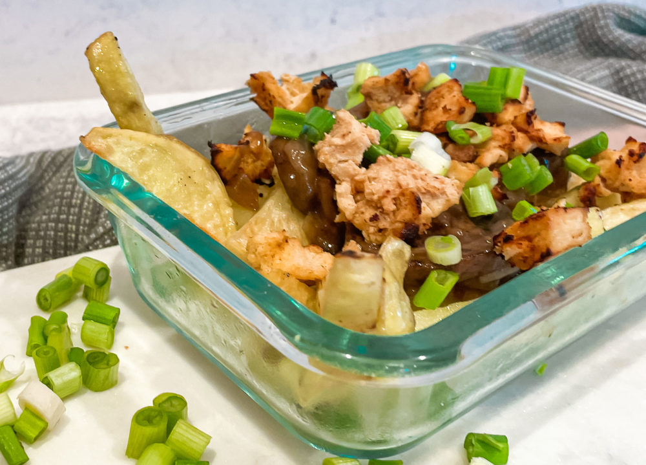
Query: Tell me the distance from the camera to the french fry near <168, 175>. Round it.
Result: 0.35 metres
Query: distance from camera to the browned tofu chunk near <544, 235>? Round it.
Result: 0.33 metres
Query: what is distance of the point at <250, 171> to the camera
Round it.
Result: 0.37 metres
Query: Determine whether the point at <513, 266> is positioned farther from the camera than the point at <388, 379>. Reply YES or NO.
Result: YES
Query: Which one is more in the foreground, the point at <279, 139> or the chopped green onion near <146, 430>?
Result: The chopped green onion near <146, 430>
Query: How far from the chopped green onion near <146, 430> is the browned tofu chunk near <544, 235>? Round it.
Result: 0.15 metres
